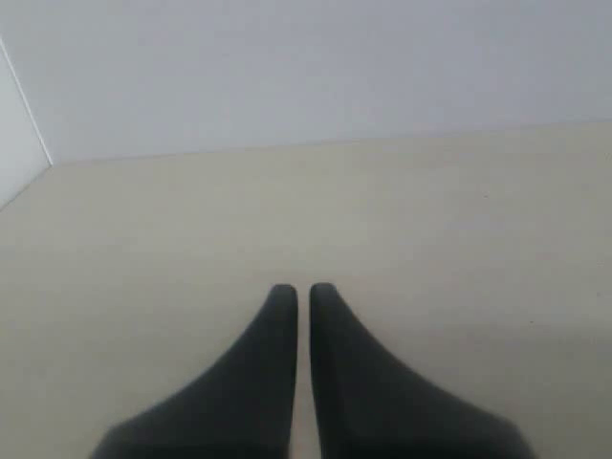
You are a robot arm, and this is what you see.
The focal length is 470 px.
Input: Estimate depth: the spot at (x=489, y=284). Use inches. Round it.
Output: 16 in, roughly.
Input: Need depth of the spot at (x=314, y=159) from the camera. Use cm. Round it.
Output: The spot at (x=314, y=159) sits about 65 cm away.
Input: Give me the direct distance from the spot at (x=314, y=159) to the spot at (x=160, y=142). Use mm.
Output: Best guess: 240 mm.
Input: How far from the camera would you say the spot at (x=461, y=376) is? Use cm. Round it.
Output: Roughly 32 cm.
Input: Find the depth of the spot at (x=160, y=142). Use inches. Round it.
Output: Around 28 in.
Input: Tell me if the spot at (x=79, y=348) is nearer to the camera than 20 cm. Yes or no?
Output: no
